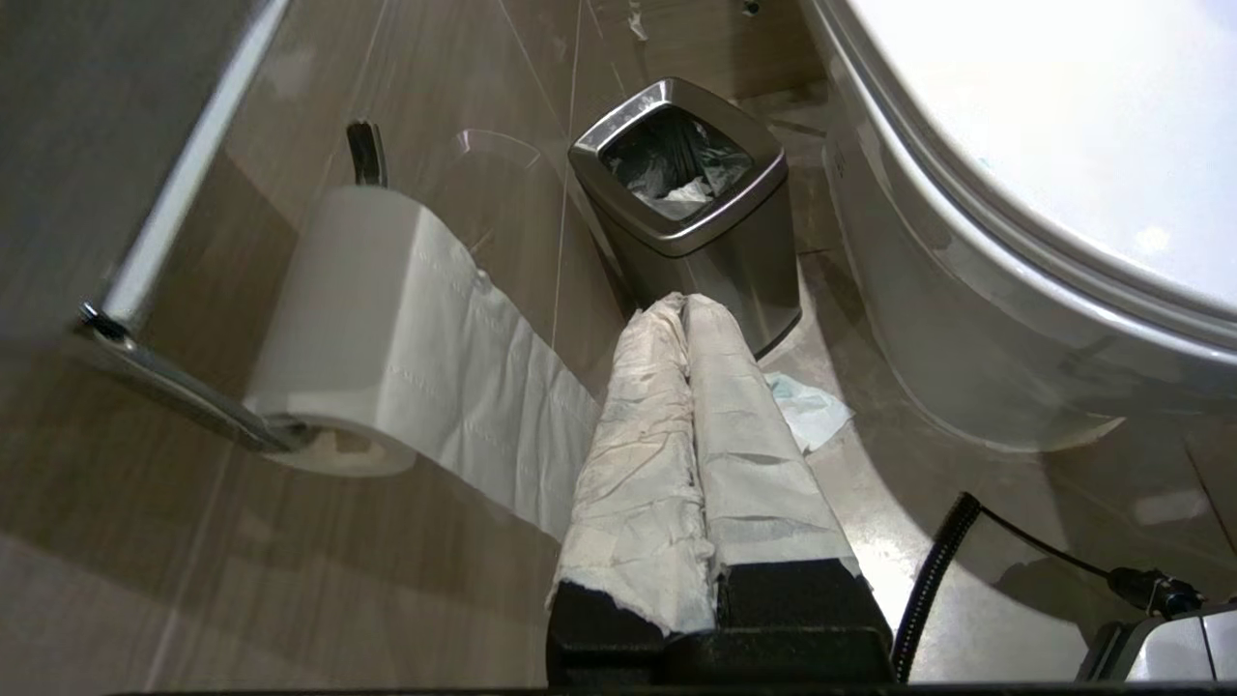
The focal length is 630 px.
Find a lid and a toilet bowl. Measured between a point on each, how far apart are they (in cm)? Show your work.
Lid: pixel (676, 124), depth ~ 76.9 cm
Toilet bowl: pixel (1028, 153), depth ~ 36.1 cm
Gap across the image ~ 23.8 cm
Depth gap = 76.9 - 36.1 = 40.8 cm
Straight-line distance = sqrt(gap across the image**2 + depth gap**2) = sqrt(23.8**2 + 40.8**2) = 47.2 cm
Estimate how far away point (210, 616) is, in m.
0.237
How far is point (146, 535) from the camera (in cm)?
21.8
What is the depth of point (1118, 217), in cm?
32.7
